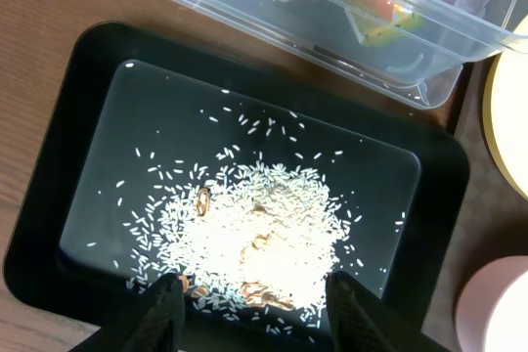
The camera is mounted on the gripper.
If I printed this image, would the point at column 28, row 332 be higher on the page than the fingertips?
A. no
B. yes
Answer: A.
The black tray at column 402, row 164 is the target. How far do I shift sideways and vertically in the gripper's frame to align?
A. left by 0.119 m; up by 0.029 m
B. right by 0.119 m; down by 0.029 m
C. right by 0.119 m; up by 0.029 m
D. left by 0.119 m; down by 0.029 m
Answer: B.
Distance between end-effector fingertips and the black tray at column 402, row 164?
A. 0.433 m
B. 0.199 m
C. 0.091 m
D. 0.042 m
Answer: B.
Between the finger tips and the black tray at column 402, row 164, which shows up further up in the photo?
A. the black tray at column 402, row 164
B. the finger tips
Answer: A.
